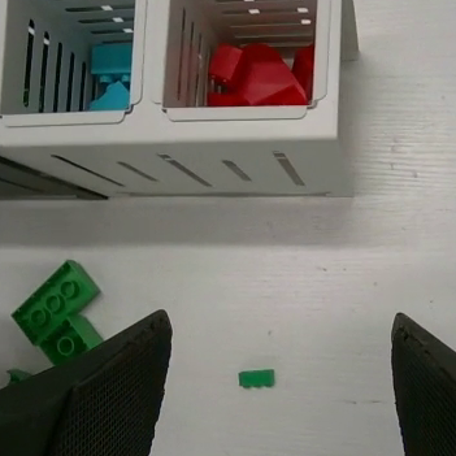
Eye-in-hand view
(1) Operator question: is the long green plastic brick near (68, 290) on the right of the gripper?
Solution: No
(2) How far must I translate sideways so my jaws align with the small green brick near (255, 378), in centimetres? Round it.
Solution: Left: 3 centimetres
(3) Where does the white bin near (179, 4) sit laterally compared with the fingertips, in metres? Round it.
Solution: Left: 0.06 metres
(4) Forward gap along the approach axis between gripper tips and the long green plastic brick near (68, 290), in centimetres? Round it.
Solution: ~15 centimetres
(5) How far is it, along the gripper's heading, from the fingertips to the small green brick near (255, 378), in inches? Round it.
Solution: ~3 inches
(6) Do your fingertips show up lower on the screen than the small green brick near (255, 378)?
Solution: No
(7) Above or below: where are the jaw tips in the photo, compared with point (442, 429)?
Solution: Above
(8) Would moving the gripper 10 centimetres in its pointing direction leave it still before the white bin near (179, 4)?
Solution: Yes
